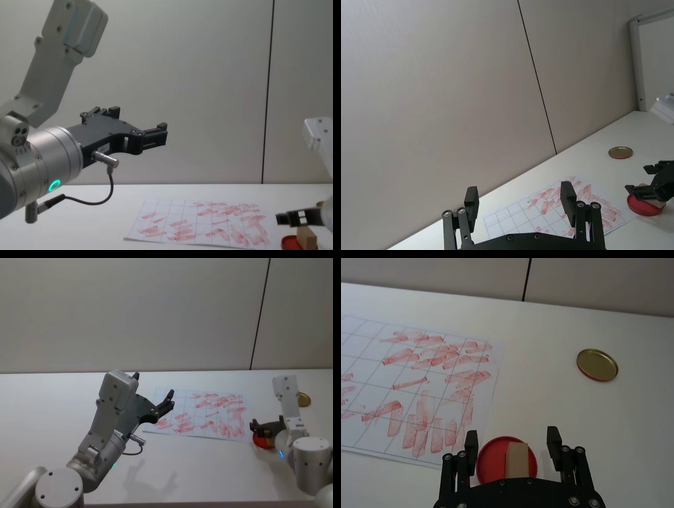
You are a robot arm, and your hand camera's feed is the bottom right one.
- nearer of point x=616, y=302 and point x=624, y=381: point x=624, y=381
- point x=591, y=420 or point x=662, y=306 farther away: point x=662, y=306
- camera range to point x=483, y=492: 4.1 in
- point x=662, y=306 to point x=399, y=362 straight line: 20.6 in
